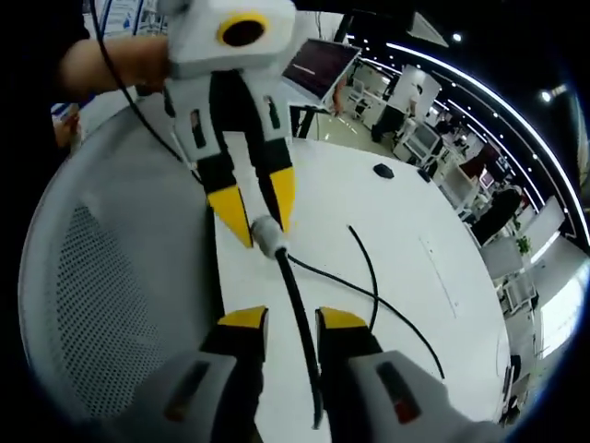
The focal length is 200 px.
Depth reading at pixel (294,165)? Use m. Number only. 0.530
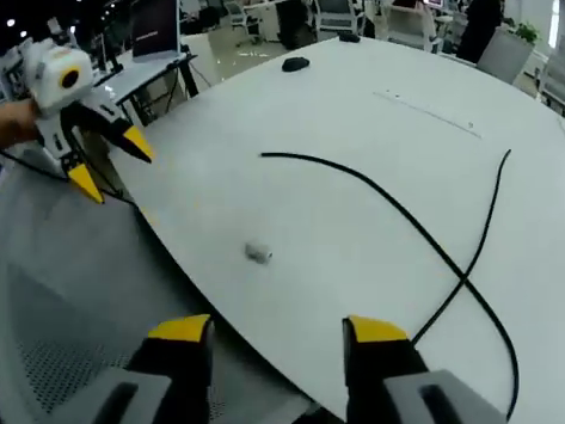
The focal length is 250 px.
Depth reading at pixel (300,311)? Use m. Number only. 0.260
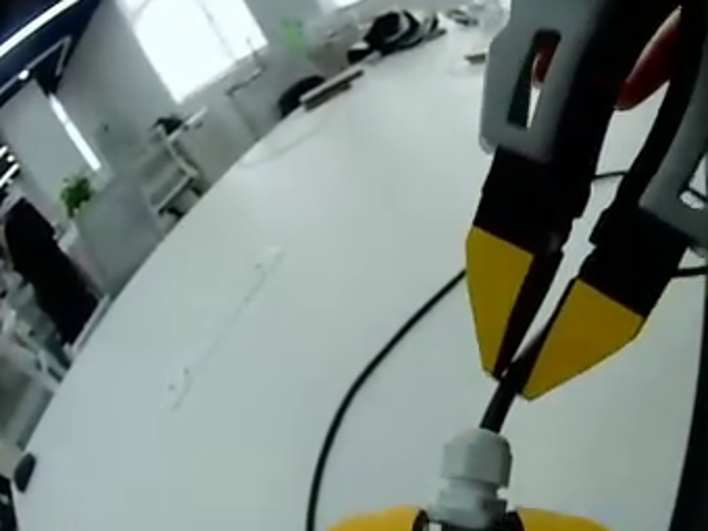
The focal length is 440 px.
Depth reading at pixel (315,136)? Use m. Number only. 1.045
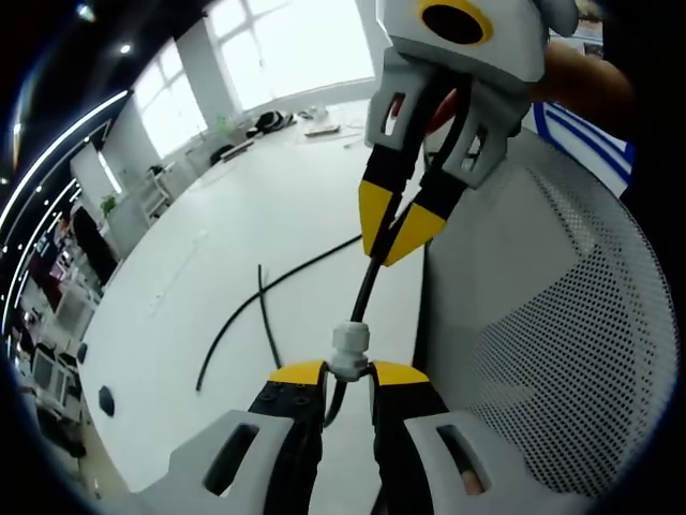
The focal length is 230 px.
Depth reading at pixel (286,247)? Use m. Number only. 0.432
